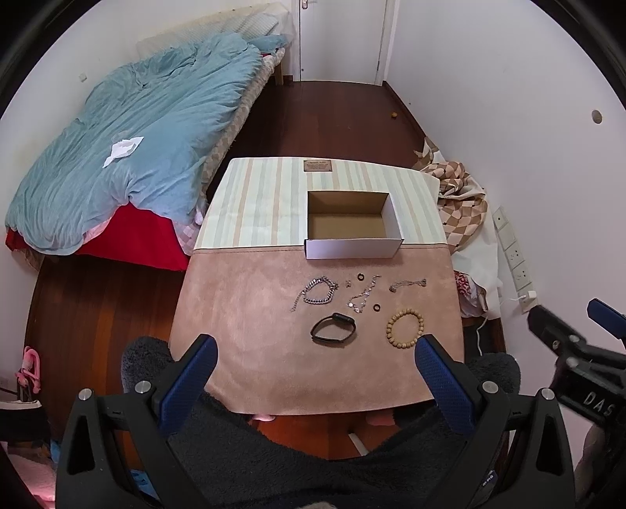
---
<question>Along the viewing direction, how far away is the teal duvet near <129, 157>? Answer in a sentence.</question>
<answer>In this image, the depth of the teal duvet near <129, 157> is roughly 41.0cm.</answer>
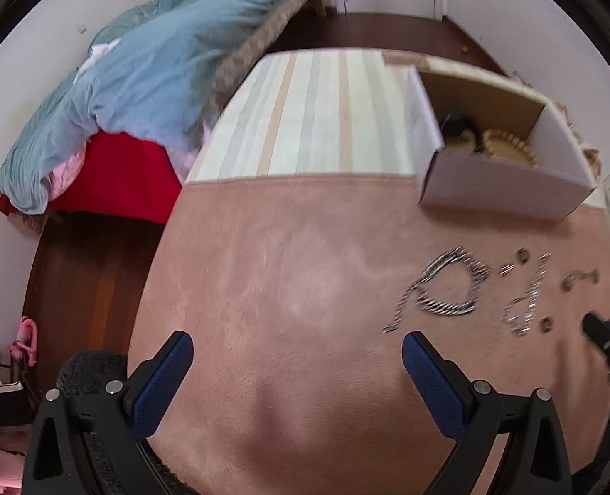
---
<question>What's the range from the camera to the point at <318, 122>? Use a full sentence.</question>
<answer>The camera's distance to the point at <318, 122> comes out to 26.3cm.</answer>
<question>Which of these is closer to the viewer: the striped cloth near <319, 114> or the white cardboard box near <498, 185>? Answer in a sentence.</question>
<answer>Of the striped cloth near <319, 114> and the white cardboard box near <498, 185>, the one in front from the camera's view is the white cardboard box.</answer>
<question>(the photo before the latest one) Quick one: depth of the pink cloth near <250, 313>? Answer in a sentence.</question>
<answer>The z-distance from the camera to the pink cloth near <250, 313> is 41.8cm.</answer>
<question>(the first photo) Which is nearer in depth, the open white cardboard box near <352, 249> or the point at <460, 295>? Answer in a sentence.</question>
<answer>In the depth comparison of the open white cardboard box near <352, 249> and the point at <460, 295>, the closer one is the open white cardboard box near <352, 249>.</answer>
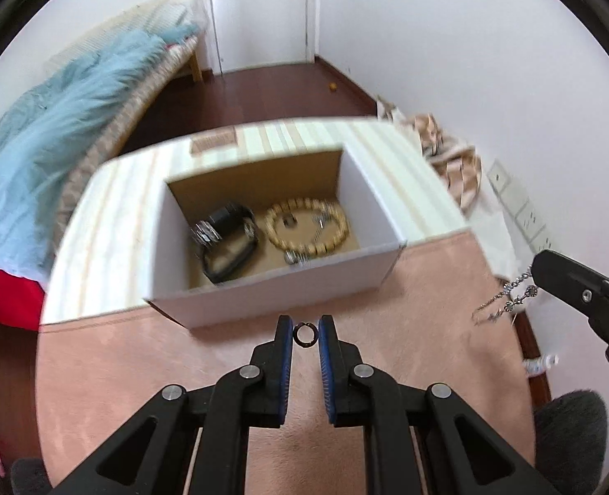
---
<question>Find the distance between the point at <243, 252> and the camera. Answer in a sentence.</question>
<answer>Looking through the camera, the point at <243, 252> is about 22.4cm away.</answer>
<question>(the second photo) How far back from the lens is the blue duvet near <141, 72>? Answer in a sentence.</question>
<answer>From where the picture was taken, the blue duvet near <141, 72> is about 24.0cm away.</answer>
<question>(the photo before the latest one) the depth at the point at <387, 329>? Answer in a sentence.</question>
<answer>In camera coordinates, the point at <387, 329> has a depth of 17.0cm.</answer>
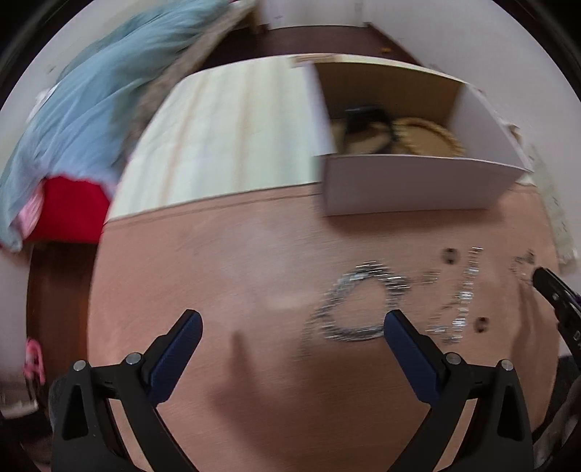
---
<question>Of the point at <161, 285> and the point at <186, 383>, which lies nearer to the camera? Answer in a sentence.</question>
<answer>For the point at <161, 285> versus the point at <186, 383>, closer to the camera is the point at <186, 383>.</answer>
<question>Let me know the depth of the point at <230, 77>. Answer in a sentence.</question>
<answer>Looking through the camera, the point at <230, 77> is about 26.4cm away.</answer>
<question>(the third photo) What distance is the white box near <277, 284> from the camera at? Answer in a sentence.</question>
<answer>The white box near <277, 284> appears at a camera distance of 16.2cm.</answer>
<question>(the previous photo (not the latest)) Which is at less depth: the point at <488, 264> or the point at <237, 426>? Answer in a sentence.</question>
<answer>Of the point at <488, 264> and the point at <237, 426>, the lower depth value goes to the point at <237, 426>.</answer>
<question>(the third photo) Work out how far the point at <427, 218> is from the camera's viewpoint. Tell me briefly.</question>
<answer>The point at <427, 218> appears at a camera distance of 27.0cm.</answer>
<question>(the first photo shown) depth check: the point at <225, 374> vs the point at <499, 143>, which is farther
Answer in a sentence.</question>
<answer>Of the two, the point at <225, 374> and the point at <499, 143>, the farther is the point at <499, 143>.</answer>
